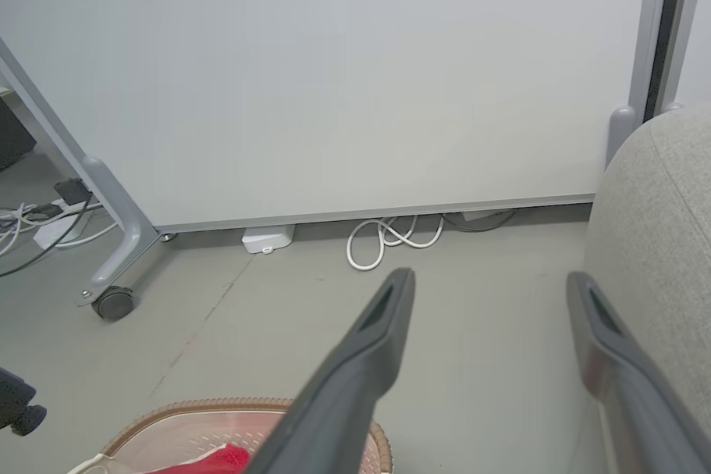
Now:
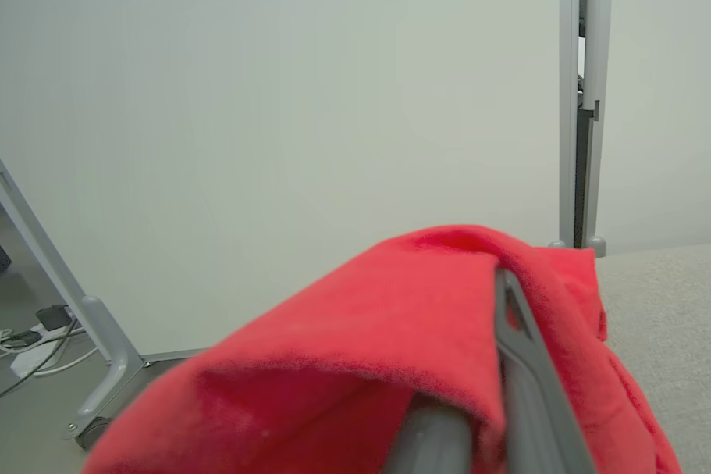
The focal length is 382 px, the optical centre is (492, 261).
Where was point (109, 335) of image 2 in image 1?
[118, 202]
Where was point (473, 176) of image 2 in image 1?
[527, 10]
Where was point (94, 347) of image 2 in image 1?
[113, 220]
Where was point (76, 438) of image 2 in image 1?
[92, 304]
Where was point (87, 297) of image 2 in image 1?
[89, 159]
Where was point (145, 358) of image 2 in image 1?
[160, 230]
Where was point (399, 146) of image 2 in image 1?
out of view
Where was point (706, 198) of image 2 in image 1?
out of view
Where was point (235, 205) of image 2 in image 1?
[235, 42]
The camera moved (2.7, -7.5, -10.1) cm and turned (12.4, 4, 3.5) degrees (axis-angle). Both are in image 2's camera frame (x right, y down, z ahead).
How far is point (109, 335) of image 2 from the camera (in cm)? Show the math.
Match in image 1: (118, 202)
Lens distortion: too large to triangulate
Estimated depth ≈ 75.9 cm
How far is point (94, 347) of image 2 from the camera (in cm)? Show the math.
Match in image 1: (113, 220)
Lens distortion: too large to triangulate
Estimated depth ≈ 97.2 cm
